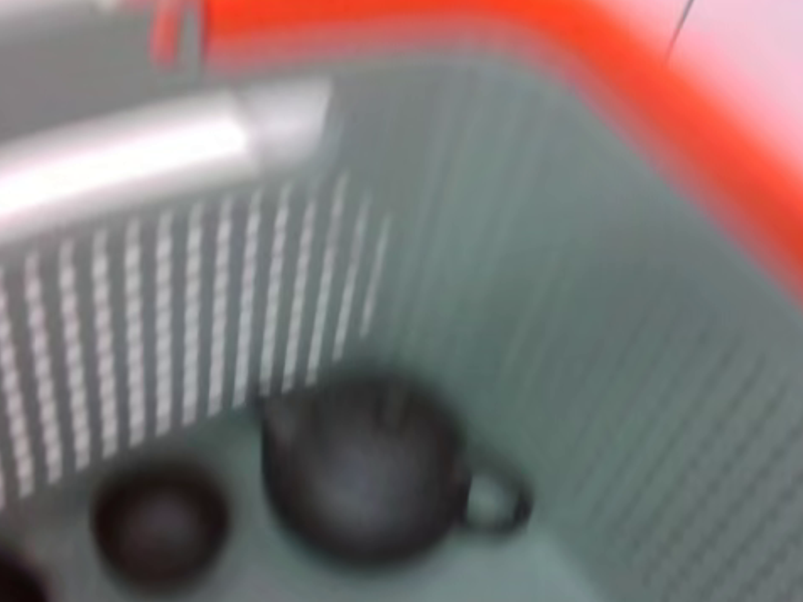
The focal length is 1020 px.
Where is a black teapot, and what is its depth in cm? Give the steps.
Location: (371, 473)
Edges: (268, 497), (464, 445)
Apparent size = √((464 - 268)² + (497 - 445)²) = 203 px
Actual size ≈ 7.5 cm
Depth = focal length × actual size / apparent size = 1020 × 7.5 / 203 = 37.7 cm
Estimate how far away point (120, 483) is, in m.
0.37
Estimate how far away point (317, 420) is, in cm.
37.0
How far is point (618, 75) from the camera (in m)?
0.31
